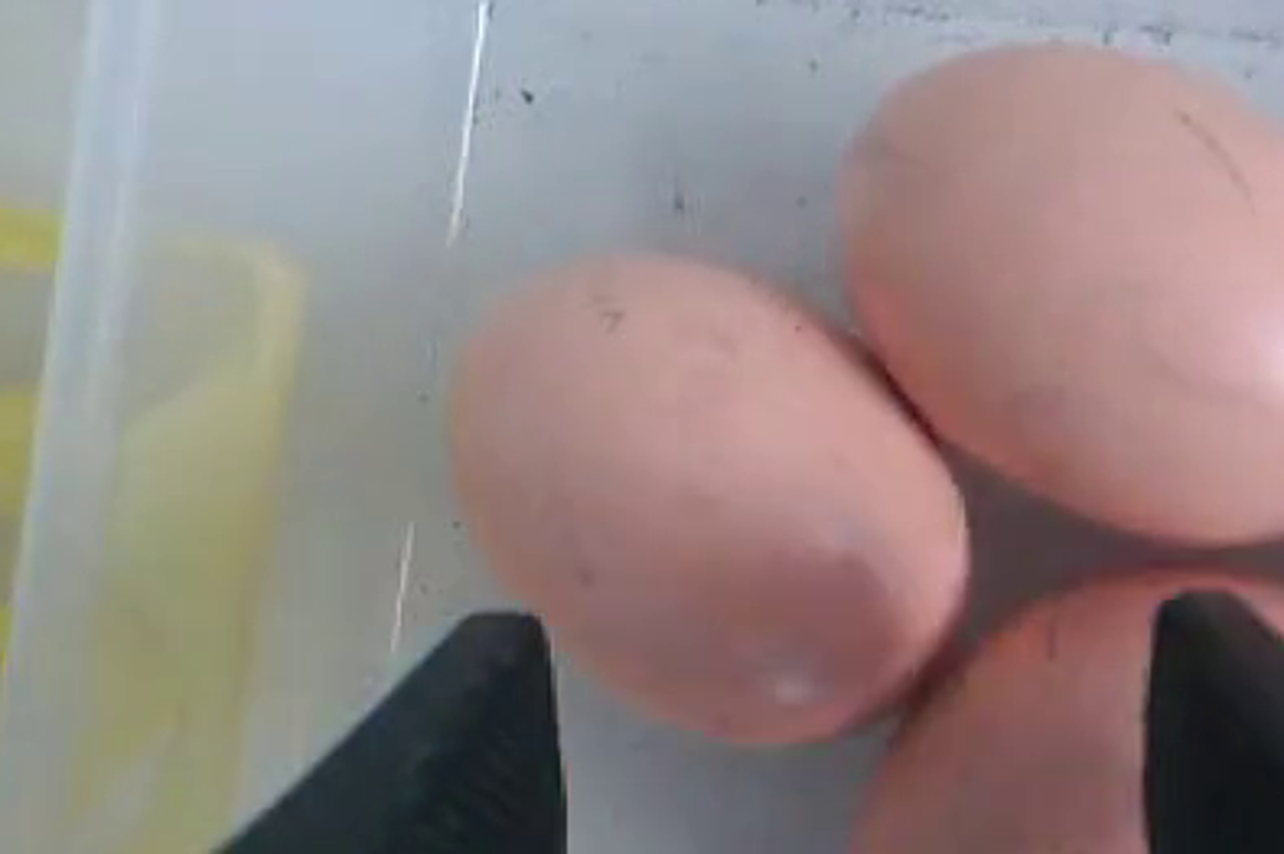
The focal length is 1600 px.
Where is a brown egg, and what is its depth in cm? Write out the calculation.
Pixel: (692, 477)
Opposite edges: (486, 319), (921, 667)
Size in pixels = sqrt((921 - 486)**2 + (667 - 319)**2) = 557 px
Real size ~ 5.3 cm
Depth = focal length * real size / size in pixels = 1600 * 5.3 / 557 = 15.2 cm
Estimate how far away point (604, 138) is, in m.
0.201
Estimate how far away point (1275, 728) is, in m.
0.094
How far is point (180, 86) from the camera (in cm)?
15.8
